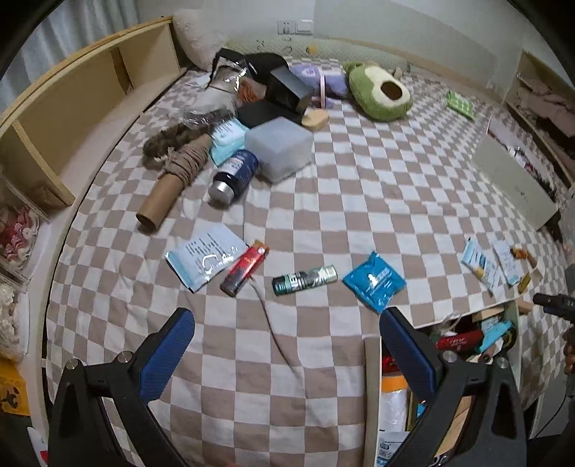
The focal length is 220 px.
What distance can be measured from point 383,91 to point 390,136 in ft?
0.43

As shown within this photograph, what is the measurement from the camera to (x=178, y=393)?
0.633 feet

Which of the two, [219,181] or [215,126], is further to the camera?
[215,126]

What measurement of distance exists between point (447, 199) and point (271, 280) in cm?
38.0

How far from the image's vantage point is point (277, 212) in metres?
0.34

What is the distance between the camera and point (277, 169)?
34.6 cm

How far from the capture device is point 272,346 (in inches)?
9.20

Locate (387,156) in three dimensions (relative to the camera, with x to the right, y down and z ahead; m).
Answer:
(0.218, -0.191, 0.408)

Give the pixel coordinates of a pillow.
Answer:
[194,36]

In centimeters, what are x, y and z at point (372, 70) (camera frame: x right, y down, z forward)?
(22.9, -46.4, 40.9)

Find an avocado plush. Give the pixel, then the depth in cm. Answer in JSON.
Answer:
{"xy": [378, 90], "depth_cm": 41.1}

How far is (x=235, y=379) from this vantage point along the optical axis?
0.21m

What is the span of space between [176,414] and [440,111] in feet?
3.46

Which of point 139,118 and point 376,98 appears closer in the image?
point 376,98

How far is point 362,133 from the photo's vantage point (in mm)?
446

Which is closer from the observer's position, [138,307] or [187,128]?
[138,307]

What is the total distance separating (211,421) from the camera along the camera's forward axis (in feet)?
0.59

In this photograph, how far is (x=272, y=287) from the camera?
0.27 metres

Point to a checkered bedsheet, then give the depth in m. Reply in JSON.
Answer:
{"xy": [359, 186], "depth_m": 0.364}

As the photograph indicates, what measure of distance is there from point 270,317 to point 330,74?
632mm
